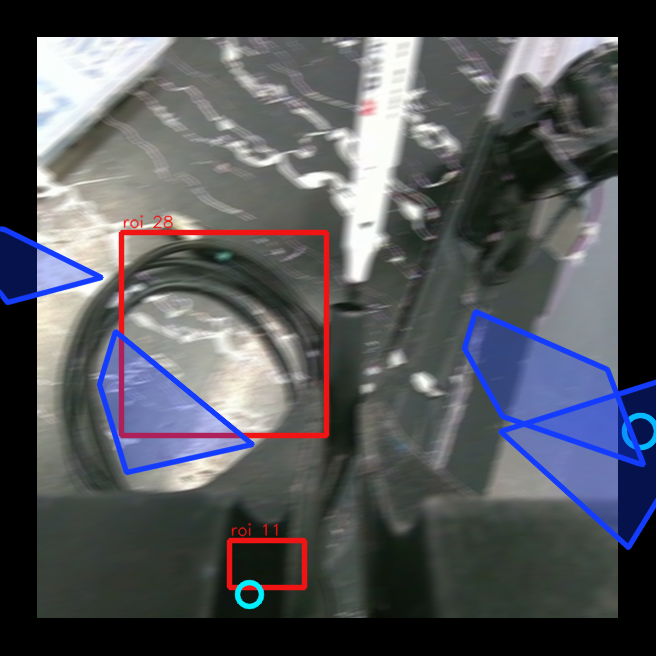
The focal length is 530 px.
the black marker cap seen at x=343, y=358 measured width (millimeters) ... 11
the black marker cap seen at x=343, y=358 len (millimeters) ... 40
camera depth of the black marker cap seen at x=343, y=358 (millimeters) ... 141
